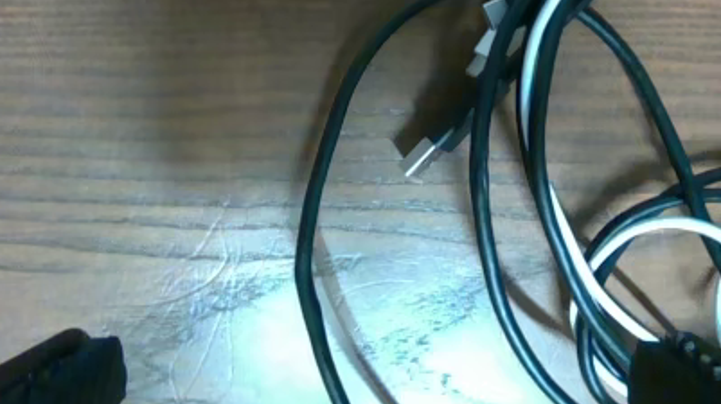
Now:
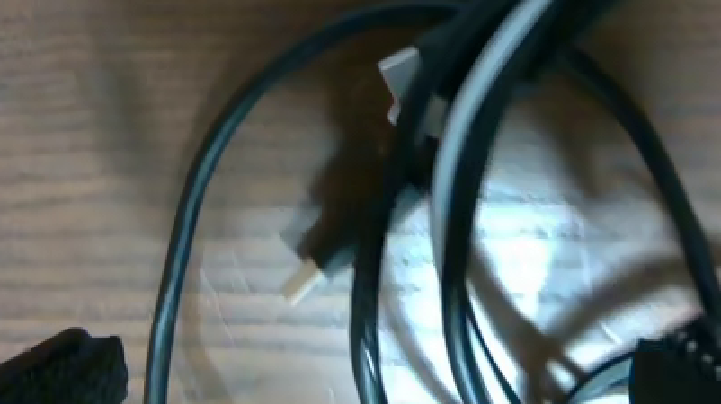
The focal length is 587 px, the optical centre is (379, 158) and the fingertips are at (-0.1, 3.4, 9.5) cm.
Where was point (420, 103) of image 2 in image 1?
[505, 27]
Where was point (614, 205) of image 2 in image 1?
[612, 119]
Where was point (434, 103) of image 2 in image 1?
[513, 27]
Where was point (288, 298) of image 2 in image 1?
[402, 175]
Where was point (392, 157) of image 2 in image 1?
[488, 59]
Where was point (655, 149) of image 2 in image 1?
[642, 78]
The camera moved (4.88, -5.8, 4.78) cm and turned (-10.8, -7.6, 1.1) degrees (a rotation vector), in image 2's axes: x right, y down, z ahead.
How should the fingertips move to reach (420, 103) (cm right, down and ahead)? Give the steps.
Same point in image 1: (505, 27)
Lens distortion: small
With the camera's turn undone = (505, 27) rotated by (10.8, 7.6, -1.1) degrees = (597, -108)
Shift in y = -108 - 103 = -211 px
Pixels from centre = -108 - 158 = -266 px
Depth = (focal length * move down - pixels from centre * move ahead) / shift = (587 * (-5.8) - (-266) * 4.78) / (-211) = (-3404.6 - (-1271.48)) / (-211) = -2133.12 / (-211) = 10.1 cm
Right of the camera = (x - centre x) * depth / focal length = (420 - 379) * 10.1 / 587 = 0.7 cm
Down from the camera = (y - centre y) * depth / focal length = (103 - 158) * 10.1 / 587 = -0.9 cm
From the fingertips = (right, down, depth) - fingertips = (0.7, -0.9, 10.1) - (-0.1, 3.4, 9.5) = (0.8, -4.3, 0.6) cm
Is that point where the fingertips would close? no
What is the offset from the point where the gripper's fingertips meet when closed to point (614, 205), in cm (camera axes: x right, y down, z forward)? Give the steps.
Same point in image 1: (612, 119)
Lens distortion: small
With the camera's turn undone = (612, 119) rotated by (10.8, 7.6, -1.1) degrees = (716, -7)
Shift in y = -7 - 205 = -212 px
Pixels from centre = -7 - 158 = -165 px
Depth = (focal length * move down - pixels from centre * move ahead) / shift = (587 * (-5.8) - (-165) * 4.78) / (-212) = (-3404.6 - (-788.7)) / (-212) = -2615.9 / (-212) = 12.3 cm
Right of the camera = (x - centre x) * depth / focal length = (614 - 379) * 12.3 / 587 = 4.9 cm
Down from the camera = (y - centre y) * depth / focal length = (205 - 158) * 12.3 / 587 = 1.0 cm
From the fingertips = (right, down, depth) - fingertips = (4.9, 1.0, 12.3) - (-0.1, 3.4, 9.5) = (5.0, -2.4, 2.8) cm
Is that point where the fingertips would close? no
